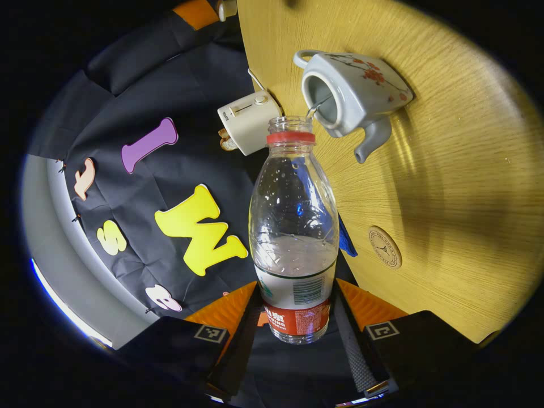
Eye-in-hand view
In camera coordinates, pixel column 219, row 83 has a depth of 549 millimetres.
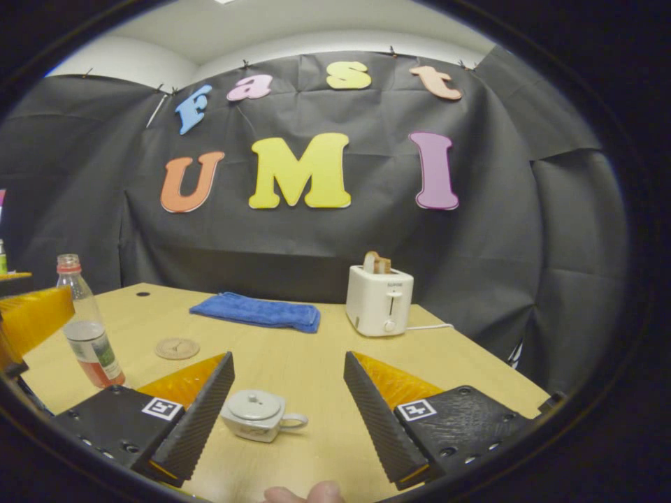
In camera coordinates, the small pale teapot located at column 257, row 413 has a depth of 146 millimetres.
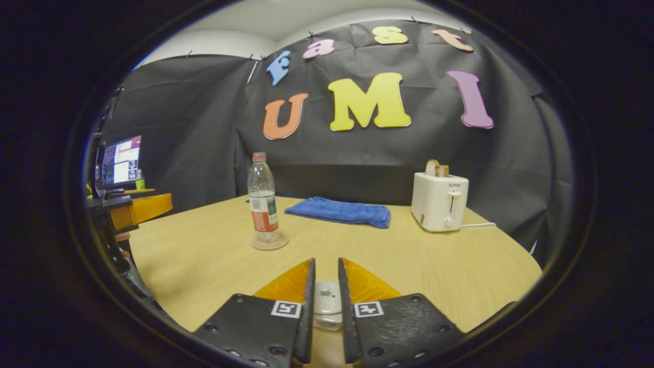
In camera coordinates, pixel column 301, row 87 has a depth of 782 millimetres.
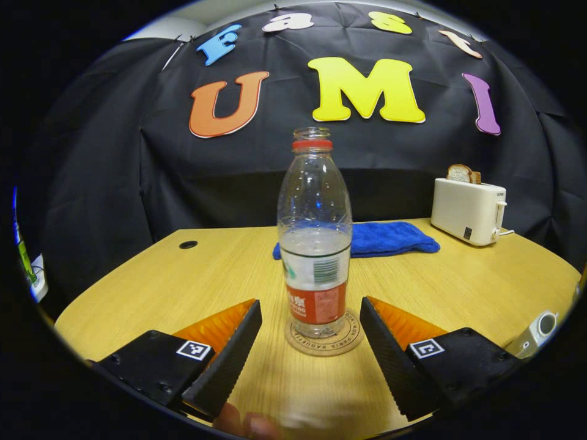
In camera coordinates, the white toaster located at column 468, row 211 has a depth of 293 millimetres.
